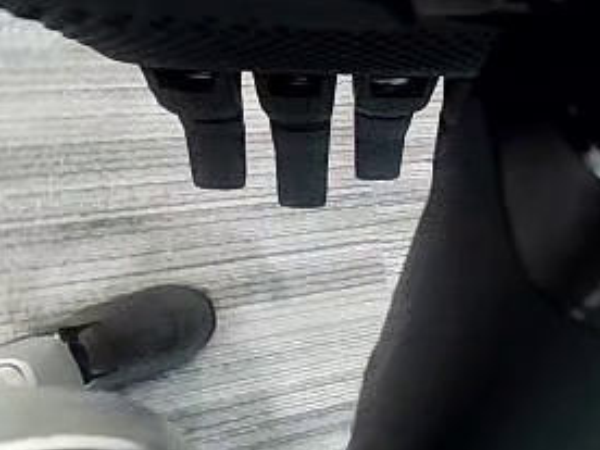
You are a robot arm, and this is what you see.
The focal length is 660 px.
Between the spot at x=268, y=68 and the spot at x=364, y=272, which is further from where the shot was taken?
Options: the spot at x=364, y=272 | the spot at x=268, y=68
the spot at x=364, y=272

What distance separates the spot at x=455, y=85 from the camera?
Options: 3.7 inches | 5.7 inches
3.7 inches

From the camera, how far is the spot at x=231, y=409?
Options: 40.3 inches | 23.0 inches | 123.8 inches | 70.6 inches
23.0 inches

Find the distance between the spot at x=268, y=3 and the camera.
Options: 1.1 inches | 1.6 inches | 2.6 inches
2.6 inches

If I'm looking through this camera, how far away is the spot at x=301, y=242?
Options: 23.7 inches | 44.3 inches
23.7 inches

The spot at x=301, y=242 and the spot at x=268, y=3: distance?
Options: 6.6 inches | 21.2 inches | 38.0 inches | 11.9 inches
21.2 inches

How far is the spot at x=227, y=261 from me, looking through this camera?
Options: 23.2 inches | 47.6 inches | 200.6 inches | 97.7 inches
23.2 inches

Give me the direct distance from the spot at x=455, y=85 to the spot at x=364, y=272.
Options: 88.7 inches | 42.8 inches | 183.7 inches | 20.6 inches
20.6 inches

